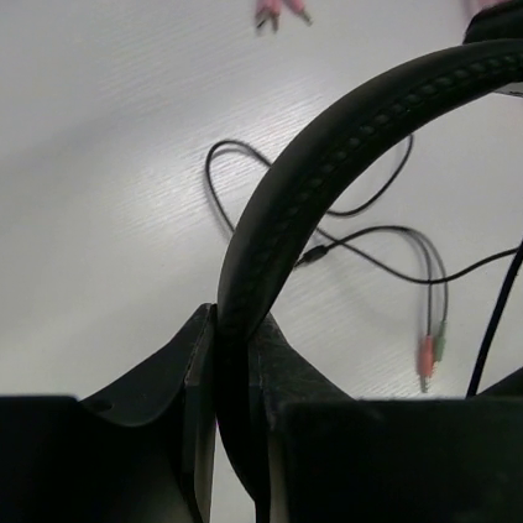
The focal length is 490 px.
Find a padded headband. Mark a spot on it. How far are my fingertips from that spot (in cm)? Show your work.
Where the fingertips would meet: pixel (234, 314), depth ≈ 14.9 cm
Padded headband: pixel (424, 88), depth ≈ 10.0 cm
Forward = object depth - fingertip depth = 10.0 - 14.9 = -4.9 cm
Right of the fingertips ≈ 4.2 cm
Down from the fingertips ≈ -5.2 cm
Straight-line distance = sqrt(forward^2 + right^2 + down^2) = sqrt((-4.9)^2 + 4.2^2 + (-5.2)^2) = 8.3 cm
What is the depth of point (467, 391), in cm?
40.1
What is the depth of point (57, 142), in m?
0.371
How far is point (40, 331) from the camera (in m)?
0.349
